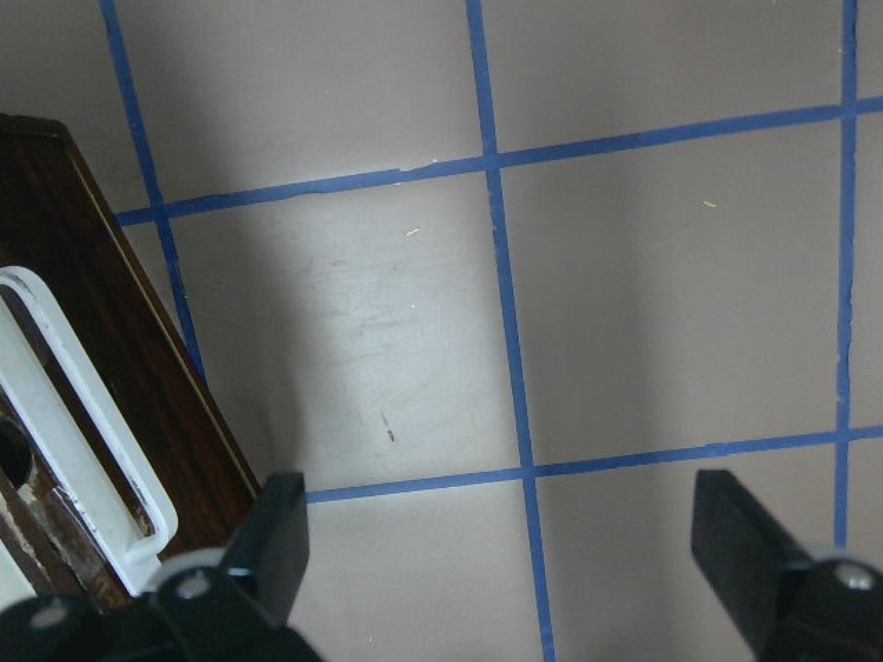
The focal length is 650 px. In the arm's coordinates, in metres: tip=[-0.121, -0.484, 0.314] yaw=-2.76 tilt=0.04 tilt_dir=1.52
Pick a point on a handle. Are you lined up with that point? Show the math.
Handle: at (130, 552)
Going straight down, the gripper lands at: (484, 280)
Offset right in the picture: about -0.186 m
Offset up in the picture: about -0.112 m
Picture right, in the arm's axes = (cos(yaw), sin(yaw)) = (cos(-2.76), sin(-2.76)) = (-0.928, -0.372)
Picture up, in the arm's axes = (-sin(yaw), cos(yaw)) = (0.372, -0.928)
Move = offset right * picture right + offset up * picture up = -0.186 * (-0.928, -0.372) + (-0.112) * (0.372, -0.928) = (0.131, 0.173) m
Target = tip + move = (-0.121, -0.484) + (0.131, 0.173) = (0.010, -0.311) m
Length of the move = sqrt(0.131^2 + 0.173^2) = 0.217 m
Lined up (within 0.02 m)? 0.217 >= 0.02, so no
